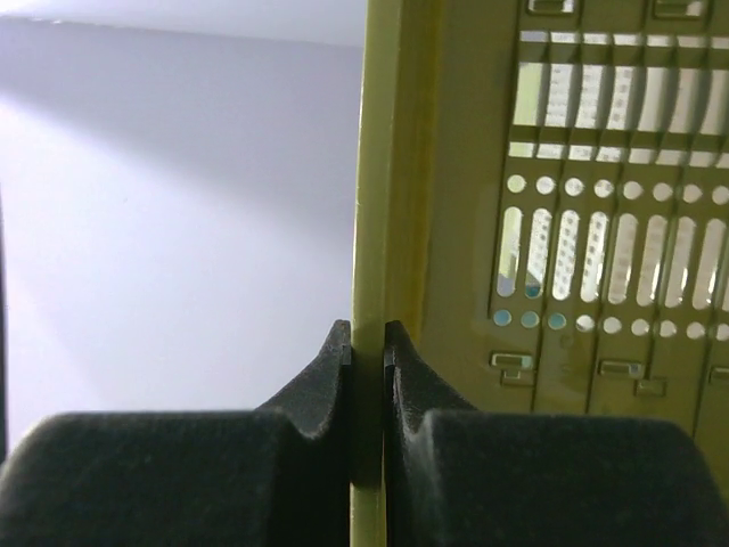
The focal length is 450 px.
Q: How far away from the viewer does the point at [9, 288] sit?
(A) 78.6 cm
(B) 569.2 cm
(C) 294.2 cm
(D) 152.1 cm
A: (A) 78.6 cm
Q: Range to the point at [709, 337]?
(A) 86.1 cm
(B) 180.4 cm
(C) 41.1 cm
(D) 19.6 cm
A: (D) 19.6 cm
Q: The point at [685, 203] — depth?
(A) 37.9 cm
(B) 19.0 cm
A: (B) 19.0 cm
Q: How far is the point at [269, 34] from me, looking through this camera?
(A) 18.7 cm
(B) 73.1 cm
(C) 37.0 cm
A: (B) 73.1 cm
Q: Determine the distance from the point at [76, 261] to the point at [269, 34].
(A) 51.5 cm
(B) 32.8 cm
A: (A) 51.5 cm
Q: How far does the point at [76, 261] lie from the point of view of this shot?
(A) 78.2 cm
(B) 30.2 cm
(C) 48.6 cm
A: (A) 78.2 cm
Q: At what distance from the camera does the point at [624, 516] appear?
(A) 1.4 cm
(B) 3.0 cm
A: (B) 3.0 cm
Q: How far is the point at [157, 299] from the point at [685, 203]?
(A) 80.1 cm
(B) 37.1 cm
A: (A) 80.1 cm
